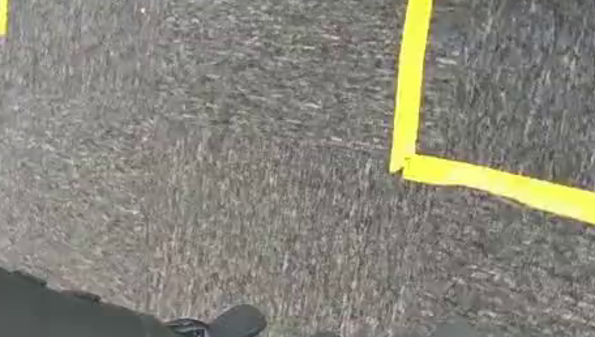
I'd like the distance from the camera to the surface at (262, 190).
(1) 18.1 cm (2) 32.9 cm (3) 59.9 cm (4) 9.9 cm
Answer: (3) 59.9 cm
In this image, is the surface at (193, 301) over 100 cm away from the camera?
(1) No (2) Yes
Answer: (1) No
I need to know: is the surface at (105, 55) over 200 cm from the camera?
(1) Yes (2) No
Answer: (2) No
